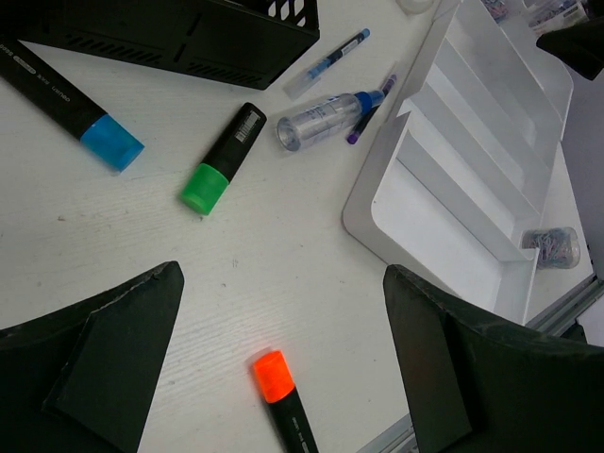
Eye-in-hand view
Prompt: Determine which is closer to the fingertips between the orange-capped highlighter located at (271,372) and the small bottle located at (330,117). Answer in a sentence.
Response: The orange-capped highlighter is the closer one.

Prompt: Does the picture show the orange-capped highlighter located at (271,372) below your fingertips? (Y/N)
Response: Y.

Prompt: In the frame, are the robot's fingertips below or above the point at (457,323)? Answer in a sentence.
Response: In the frame, the robot's fingertips are above the point at (457,323).

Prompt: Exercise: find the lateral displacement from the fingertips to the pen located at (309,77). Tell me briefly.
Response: Estimate: 0.7 inches right.

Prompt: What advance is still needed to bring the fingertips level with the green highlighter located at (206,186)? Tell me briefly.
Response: Estimated 4.8 inches.

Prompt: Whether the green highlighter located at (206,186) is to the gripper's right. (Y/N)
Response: N

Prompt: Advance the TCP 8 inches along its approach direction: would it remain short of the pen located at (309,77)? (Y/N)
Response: Y

